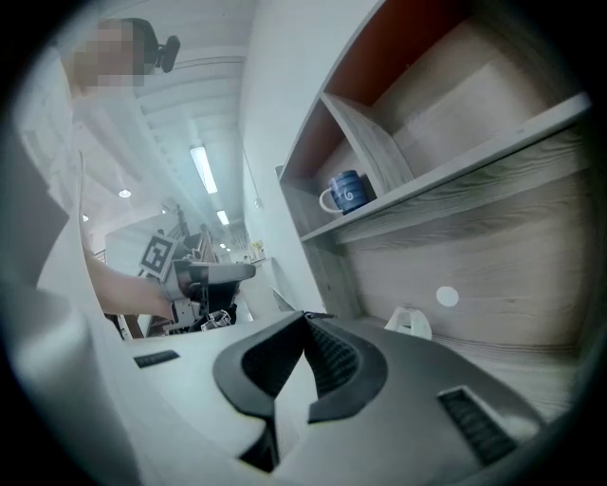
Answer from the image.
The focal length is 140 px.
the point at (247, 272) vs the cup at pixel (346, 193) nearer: the point at (247, 272)
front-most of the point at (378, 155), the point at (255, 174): the point at (378, 155)
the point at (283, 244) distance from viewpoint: 48.8 inches
